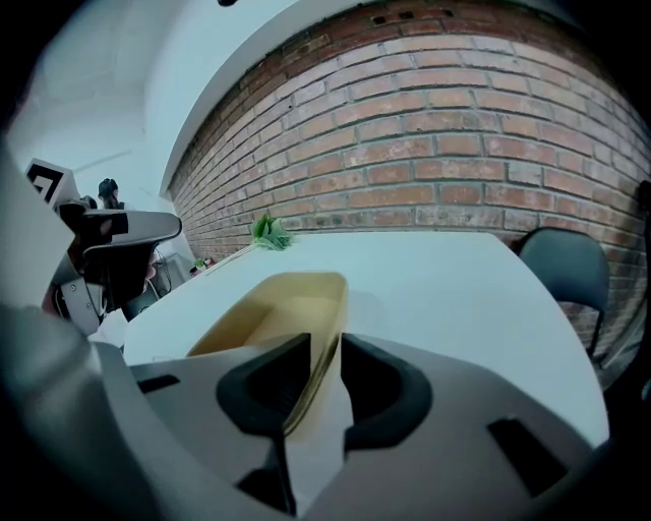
Range to pixel (198, 293) in inches? Digits only.
Answer:
11.9
The bench at (457, 295) vs pixel (382, 170), which is nearer the lens?
Answer:
bench at (457, 295)
What's the spatial distance between pixel (446, 337) and the bench at (457, 295) in inches? Digits only.
Answer:
2.8
